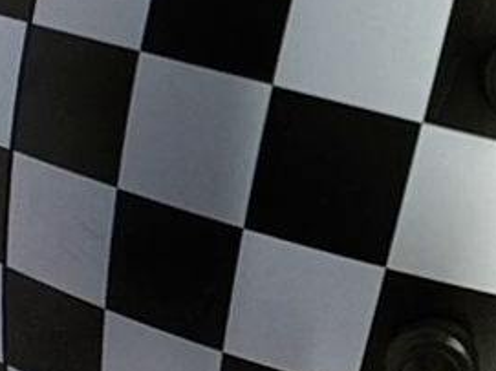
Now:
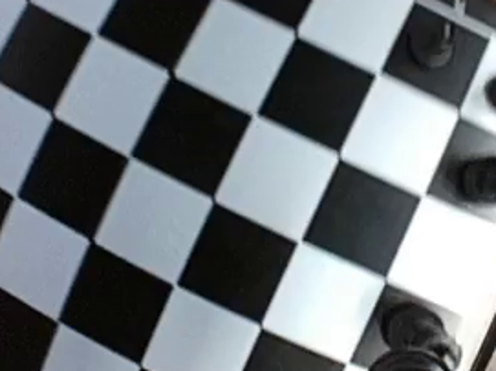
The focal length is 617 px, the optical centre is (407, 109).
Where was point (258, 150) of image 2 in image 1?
[157, 102]
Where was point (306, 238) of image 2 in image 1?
[251, 222]
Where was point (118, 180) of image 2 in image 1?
[9, 181]
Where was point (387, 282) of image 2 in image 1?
[387, 273]
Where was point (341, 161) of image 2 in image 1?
[277, 95]
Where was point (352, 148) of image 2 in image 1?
[290, 71]
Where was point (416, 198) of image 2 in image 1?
[411, 130]
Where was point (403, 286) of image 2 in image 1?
[414, 273]
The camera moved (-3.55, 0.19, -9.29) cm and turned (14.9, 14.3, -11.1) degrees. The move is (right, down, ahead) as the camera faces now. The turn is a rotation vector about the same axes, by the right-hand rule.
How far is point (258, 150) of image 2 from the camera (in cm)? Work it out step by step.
In image 1: (157, 102)
Lens distortion: too large to triangulate
Depth by eye: about 19.9 cm
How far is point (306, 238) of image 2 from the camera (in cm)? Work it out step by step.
In image 1: (251, 222)
Lens distortion: too large to triangulate
Depth by eye: about 19.7 cm
